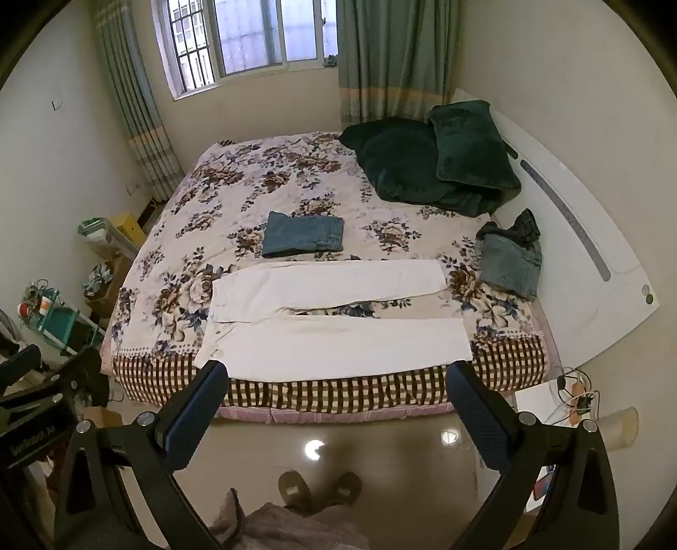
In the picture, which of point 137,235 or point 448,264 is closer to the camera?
point 448,264

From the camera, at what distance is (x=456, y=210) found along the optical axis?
42.33 inches

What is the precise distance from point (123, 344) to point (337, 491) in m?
1.039

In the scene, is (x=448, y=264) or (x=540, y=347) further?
(x=448, y=264)

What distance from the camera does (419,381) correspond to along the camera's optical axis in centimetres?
66.6

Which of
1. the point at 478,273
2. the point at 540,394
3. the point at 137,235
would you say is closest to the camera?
the point at 540,394

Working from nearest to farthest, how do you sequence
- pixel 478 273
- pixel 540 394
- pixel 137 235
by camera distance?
pixel 540 394 < pixel 478 273 < pixel 137 235

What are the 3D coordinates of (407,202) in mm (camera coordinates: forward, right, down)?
(1126, 334, -381)

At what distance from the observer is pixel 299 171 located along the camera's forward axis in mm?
1326

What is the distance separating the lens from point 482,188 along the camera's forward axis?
3.300ft

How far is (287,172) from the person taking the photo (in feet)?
4.363

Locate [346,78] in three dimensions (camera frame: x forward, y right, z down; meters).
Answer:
(1.376, 0.079, -1.434)

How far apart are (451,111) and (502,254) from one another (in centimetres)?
88.3

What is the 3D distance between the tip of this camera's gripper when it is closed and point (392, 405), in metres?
0.622

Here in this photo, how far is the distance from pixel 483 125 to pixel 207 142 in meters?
2.080

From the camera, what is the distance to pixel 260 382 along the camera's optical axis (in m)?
0.671

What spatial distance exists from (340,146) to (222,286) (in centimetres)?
117.4

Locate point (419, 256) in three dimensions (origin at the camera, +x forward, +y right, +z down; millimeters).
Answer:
(932, 314, -106)

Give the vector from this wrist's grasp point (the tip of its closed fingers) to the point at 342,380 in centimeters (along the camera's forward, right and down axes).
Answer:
(54.4, 1.7, 22.2)

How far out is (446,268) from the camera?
2.935 ft

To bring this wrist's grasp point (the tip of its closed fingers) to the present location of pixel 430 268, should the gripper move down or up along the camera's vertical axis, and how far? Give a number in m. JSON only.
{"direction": "up", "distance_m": 0.098}

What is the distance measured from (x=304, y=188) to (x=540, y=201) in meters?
1.100

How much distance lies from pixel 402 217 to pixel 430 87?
126.7 centimetres

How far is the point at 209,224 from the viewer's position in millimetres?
1107

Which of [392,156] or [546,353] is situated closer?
[546,353]

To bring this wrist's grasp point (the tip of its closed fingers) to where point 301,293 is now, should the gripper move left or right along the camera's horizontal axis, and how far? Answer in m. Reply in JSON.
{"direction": "left", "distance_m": 0.114}

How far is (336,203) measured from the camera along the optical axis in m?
1.137
